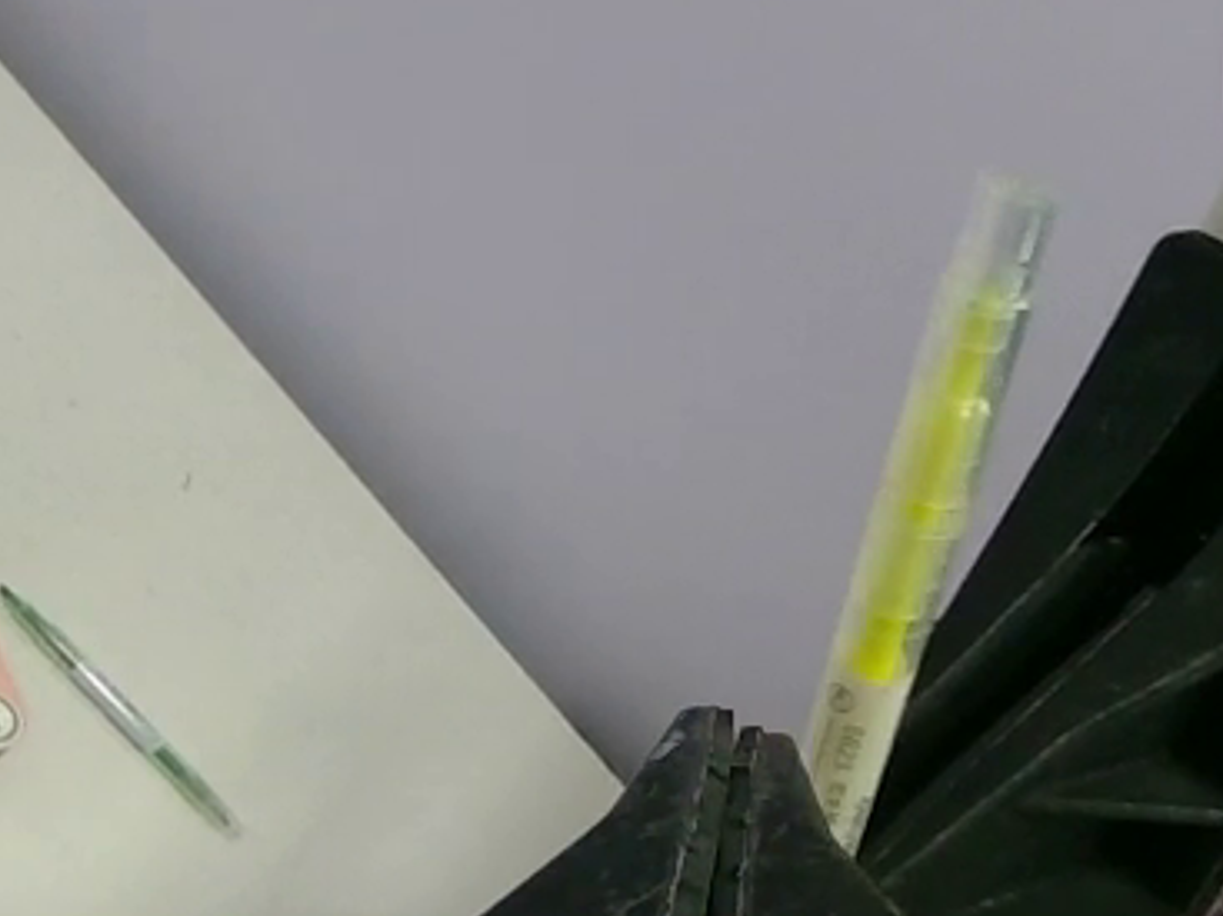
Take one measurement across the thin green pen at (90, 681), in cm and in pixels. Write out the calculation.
Real size ≈ 14.1 cm
Edges: (1, 592), (239, 830)
Size in the image = √((239 - 1)² + (830 - 592)²) = 337 px
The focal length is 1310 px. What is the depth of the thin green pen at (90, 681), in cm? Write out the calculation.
Depth = focal length · real size / size in the image = 1310 · 14.1 / 337 = 54.8 cm
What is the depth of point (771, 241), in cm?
74.1
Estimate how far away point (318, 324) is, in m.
0.80
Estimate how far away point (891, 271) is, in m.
0.74
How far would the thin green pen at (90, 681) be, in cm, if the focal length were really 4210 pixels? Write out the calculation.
Depth = focal length · real size / size in the image = 4210 · 14.1 / 337 = 176.1 cm
